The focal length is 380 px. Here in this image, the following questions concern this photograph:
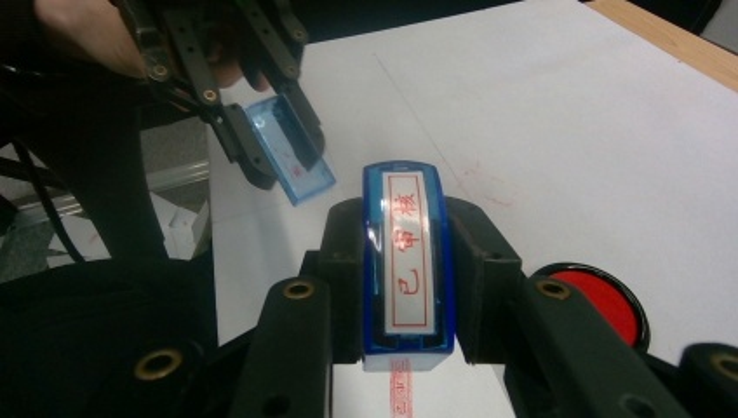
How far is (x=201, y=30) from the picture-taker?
7.61 inches

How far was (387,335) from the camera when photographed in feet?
0.264

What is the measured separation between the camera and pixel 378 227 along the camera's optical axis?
0.088m

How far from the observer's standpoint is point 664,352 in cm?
21.6

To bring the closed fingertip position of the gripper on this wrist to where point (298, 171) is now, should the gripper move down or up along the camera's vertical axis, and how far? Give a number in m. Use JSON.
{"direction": "up", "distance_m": 0.024}

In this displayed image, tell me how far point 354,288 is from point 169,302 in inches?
10.47

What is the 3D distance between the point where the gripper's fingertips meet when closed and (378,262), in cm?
2.9

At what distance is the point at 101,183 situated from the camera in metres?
0.386

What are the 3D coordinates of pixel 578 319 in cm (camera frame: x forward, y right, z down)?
(6.2, 3.5, 1.8)

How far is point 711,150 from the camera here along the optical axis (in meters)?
0.315

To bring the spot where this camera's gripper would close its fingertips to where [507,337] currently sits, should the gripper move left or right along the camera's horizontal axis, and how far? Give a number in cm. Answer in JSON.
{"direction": "right", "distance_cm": 1.9}

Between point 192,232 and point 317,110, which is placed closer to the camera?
point 317,110

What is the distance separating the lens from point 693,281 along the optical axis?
24.3 centimetres

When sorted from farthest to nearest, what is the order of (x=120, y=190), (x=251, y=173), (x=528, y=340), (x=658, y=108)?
(x=120, y=190) > (x=658, y=108) > (x=251, y=173) > (x=528, y=340)

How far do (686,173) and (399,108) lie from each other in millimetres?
248

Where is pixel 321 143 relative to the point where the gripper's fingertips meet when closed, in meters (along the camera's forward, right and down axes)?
(0.079, -0.033, -0.039)

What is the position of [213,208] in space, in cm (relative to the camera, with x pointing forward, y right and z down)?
(31.0, -12.7, 0.0)

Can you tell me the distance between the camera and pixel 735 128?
330 millimetres

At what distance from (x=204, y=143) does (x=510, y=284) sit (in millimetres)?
1452

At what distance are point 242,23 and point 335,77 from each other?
22.8 centimetres

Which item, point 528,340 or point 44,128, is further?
point 44,128

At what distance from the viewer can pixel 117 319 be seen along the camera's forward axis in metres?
0.254

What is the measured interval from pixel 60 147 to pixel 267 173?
0.291 meters

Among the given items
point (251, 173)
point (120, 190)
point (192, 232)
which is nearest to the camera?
point (251, 173)

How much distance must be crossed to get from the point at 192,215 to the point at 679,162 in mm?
1090

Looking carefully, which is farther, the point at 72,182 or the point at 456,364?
the point at 72,182

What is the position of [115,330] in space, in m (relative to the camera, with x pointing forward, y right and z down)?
(0.247, -0.166, 0.080)
